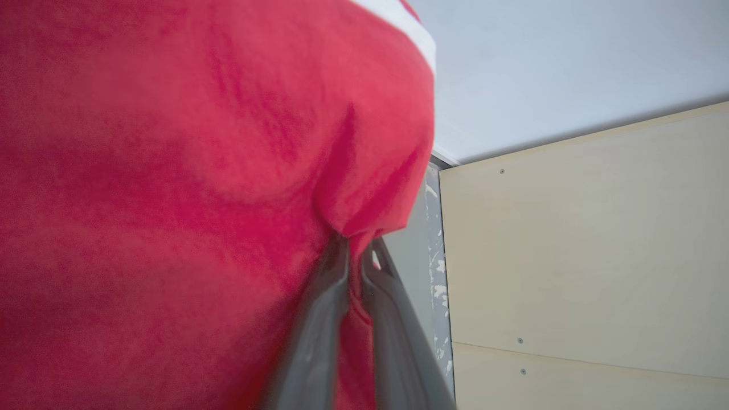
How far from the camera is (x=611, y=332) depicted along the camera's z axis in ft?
1.369

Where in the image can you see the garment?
[170, 188]

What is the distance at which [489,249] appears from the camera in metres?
0.506
